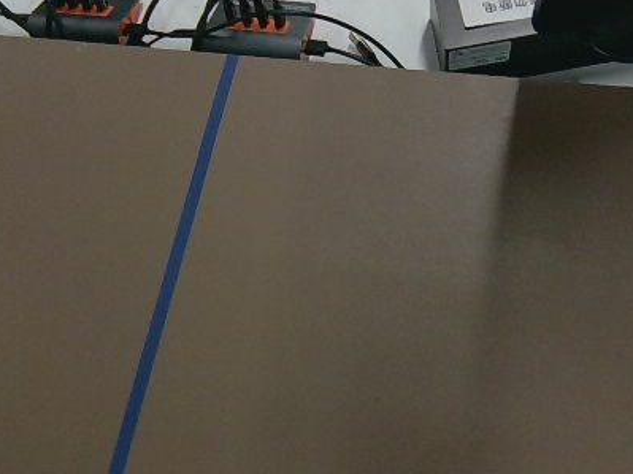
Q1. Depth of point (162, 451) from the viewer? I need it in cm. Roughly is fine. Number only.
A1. 46

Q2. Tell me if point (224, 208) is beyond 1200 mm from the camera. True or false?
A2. false

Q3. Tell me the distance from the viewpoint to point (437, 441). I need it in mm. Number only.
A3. 428

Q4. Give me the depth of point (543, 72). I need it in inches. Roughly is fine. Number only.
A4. 21

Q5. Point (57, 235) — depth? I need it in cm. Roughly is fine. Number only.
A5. 51

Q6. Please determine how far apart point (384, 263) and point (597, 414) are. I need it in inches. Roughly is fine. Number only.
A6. 6

